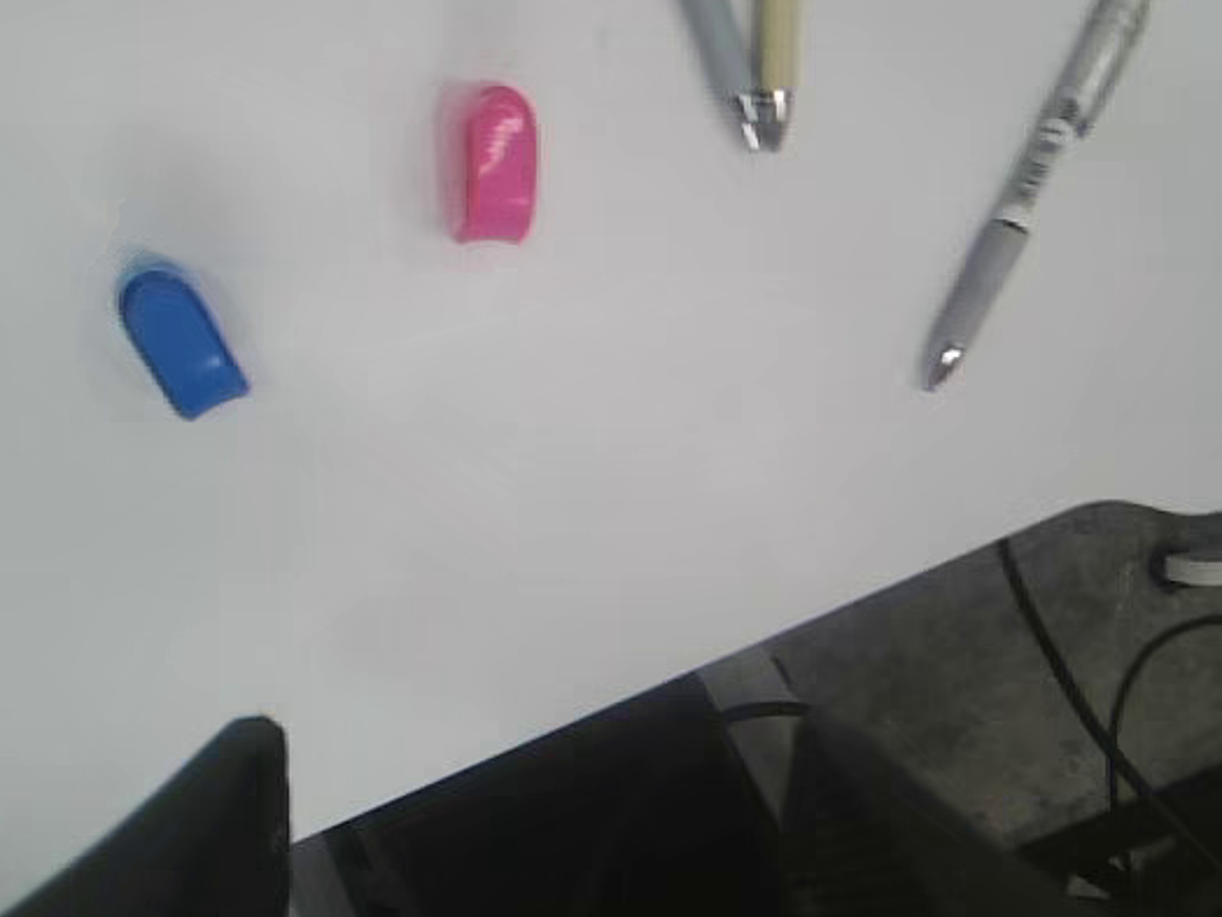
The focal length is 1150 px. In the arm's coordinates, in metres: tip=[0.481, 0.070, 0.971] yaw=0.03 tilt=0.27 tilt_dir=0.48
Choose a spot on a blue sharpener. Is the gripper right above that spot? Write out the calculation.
Blue sharpener: at (169, 323)
Going straight down, the gripper lands at: (350, 427)
Error right in the picture ~ -0.044 m
Error up in the picture ~ 0.032 m
Picture right, in the arm's axes = (cos(yaw), sin(yaw)) = (cos(0.03), sin(0.03)) = (1.000, 0.030)
Picture up, in the arm's axes = (-sin(yaw), cos(yaw)) = (-0.030, 1.000)
Move = error right * picture right + error up * picture up = -0.044 * (1.000, 0.030) + 0.032 * (-0.030, 1.000) = (-0.045, 0.031) m
New position = tip + move = (0.481, 0.070) + (-0.045, 0.031) = (0.436, 0.101) m
Distance to move = sqrt((-0.045)**2 + 0.031**2) = 0.055 m
Lined up (within 0.02 m)? 0.055 >= 0.02, so no
